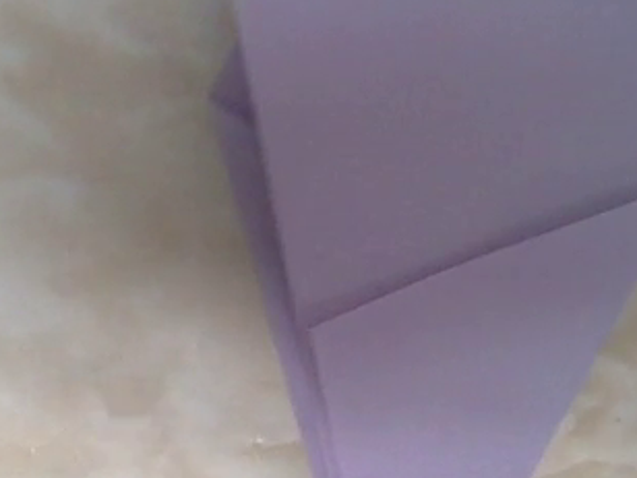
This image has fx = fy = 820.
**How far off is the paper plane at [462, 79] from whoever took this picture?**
17.0 cm

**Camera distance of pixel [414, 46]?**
16.8 cm

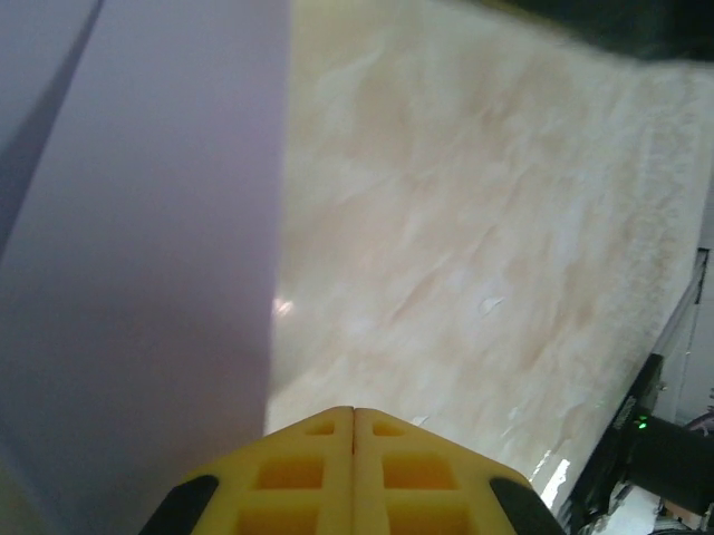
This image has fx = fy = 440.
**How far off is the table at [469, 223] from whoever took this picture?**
14.4 cm

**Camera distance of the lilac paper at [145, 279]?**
7.6 cm

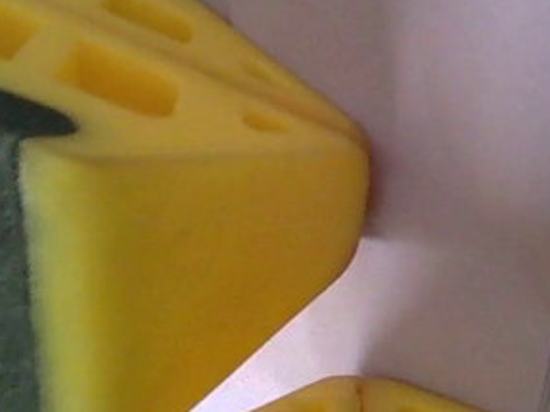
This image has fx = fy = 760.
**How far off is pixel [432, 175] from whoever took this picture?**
7.9 cm

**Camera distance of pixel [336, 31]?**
8.2 cm

